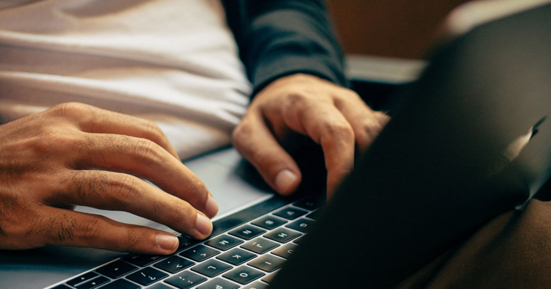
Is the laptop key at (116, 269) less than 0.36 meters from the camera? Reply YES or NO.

YES.

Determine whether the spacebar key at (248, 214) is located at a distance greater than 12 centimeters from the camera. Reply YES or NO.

YES.

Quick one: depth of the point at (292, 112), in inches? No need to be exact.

Approximately 14 inches.

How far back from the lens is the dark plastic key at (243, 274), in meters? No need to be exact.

Approximately 0.24 meters.

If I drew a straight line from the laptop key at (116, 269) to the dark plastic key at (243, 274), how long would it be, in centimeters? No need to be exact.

Approximately 6 centimeters.

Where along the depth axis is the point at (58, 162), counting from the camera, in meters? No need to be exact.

Approximately 0.27 meters.

